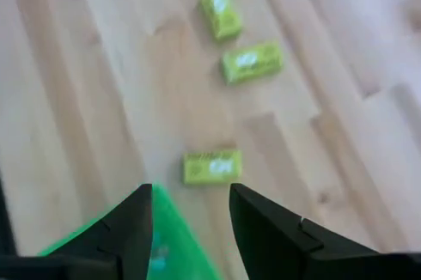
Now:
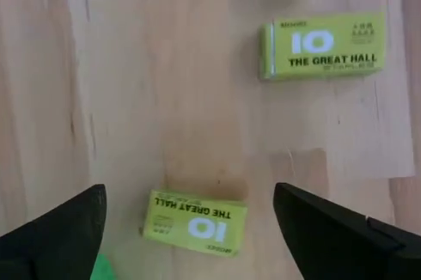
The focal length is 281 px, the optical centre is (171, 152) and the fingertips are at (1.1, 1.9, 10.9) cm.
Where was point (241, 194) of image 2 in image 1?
[234, 146]
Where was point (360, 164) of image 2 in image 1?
[291, 115]
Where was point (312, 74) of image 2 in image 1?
[251, 74]
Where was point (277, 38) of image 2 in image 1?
[229, 61]
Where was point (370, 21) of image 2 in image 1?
[270, 44]
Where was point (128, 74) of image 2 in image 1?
[152, 94]
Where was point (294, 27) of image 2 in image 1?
[236, 54]
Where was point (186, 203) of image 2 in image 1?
[205, 155]
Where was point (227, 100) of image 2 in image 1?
[211, 98]
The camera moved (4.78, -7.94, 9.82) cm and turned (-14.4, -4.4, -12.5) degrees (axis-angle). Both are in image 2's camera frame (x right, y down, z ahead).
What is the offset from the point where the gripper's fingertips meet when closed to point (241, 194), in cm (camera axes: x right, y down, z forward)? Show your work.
In image 1: (234, 146)
Lens distortion: small
With the camera's turn undone = (234, 146) rotated by (14.4, 4.4, 12.5) degrees = (267, 90)
Disparity in y = 90 - 194 = -104 px
Pixels from centre = 90 - 152 = -62 px
Depth = (focal length · move down - pixels from centre · move ahead) / disparity = (281 · (-7.94) - (-62) · 9.82) / (-104) = (-2231.14 - (-608.84)) / (-104) = -1622.3 / (-104) = 15.6 cm
Right of the camera = (x - centre x) · depth / focal length = (241 - 171) · 15.6 / 281 = 3.9 cm
Down from the camera = (y - centre y) · depth / focal length = (194 - 152) · 15.6 / 281 = 2.3 cm
Offset = (right, down, depth) - fingertips = (3.9, 2.3, 15.6) - (1.1, 1.9, 10.9) = (2.8, 0.4, 4.7) cm
If I closed now, would that point be between the fingertips? no
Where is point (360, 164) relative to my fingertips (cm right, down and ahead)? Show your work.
In image 1: (291, 115)
Lens distortion: small
With the camera's turn undone = (291, 115) rotated by (14.4, 4.4, 12.5) degrees = (339, 70)
Disparity in y = 70 - 164 = -94 px
Pixels from centre = 70 - 152 = -82 px
Depth = (focal length · move down - pixels from centre · move ahead) / disparity = (281 · (-7.94) - (-82) · 9.82) / (-94) = (-2231.14 - (-805.24)) / (-94) = -1425.9 / (-94) = 15.2 cm
Right of the camera = (x - centre x) · depth / focal length = (360 - 171) · 15.2 / 281 = 10.2 cm
Down from the camera = (y - centre y) · depth / focal length = (164 - 152) · 15.2 / 281 = 0.6 cm
Offset = (right, down, depth) - fingertips = (10.2, 0.6, 15.2) - (1.1, 1.9, 10.9) = (9.1, -1.3, 4.3) cm
If I closed now, would that point be between the fingertips? no
